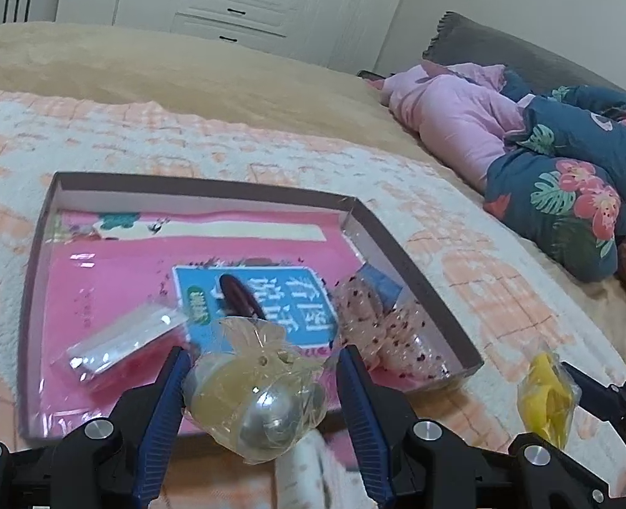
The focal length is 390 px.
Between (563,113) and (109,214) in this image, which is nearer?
(109,214)

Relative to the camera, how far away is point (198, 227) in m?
0.325

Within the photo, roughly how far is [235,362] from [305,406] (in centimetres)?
2.2

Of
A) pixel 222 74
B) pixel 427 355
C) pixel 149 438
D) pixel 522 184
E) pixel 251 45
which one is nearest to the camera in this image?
pixel 149 438

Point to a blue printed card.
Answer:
(262, 304)

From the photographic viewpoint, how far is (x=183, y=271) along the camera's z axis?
275mm

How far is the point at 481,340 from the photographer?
0.347 m

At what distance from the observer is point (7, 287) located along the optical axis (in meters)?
0.195

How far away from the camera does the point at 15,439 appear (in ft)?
0.430

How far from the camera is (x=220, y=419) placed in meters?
0.092

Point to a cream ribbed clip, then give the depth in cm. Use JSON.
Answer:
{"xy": [303, 504], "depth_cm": 13.9}

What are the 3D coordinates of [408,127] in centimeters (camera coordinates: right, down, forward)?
(30.2, -38.8, 112.6)

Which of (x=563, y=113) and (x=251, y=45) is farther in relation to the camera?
(x=251, y=45)

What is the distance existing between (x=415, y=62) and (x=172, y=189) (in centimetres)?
262.6

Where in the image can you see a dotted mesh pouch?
[378, 322]

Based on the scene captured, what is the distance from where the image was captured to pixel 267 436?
88mm

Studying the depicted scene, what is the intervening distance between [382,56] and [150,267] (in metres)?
3.009

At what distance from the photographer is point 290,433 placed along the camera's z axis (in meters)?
0.090

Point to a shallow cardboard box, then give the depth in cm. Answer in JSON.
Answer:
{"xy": [412, 272], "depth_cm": 34.5}

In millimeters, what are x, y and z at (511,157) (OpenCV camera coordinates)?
(445, -213, 756)

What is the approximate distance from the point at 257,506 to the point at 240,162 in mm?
379
